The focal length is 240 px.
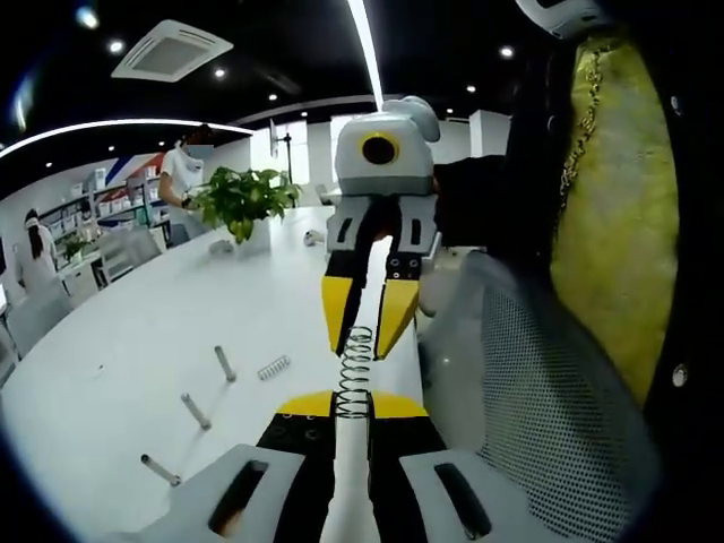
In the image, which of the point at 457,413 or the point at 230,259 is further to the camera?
the point at 230,259

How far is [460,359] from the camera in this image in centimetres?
26.6

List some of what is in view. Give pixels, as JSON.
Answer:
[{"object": "spring", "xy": [353, 364]}]

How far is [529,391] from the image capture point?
14.9cm

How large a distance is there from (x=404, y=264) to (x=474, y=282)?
17.8 cm

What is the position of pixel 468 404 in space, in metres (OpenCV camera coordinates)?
(0.124, 0.135, 0.219)

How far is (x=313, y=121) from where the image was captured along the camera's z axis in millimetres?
4595

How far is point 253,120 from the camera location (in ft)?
13.335

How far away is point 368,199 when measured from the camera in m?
0.185

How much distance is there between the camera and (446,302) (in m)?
0.326

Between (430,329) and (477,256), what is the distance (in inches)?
5.19

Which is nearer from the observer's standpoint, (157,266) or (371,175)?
(371,175)

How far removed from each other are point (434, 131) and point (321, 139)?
221.62 inches

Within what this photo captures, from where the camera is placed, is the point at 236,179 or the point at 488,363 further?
the point at 236,179

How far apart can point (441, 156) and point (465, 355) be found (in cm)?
497.6

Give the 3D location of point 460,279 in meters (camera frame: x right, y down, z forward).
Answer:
(0.142, -0.003, 0.305)

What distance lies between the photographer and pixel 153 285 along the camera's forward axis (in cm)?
60.0

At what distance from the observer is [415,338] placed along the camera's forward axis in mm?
372
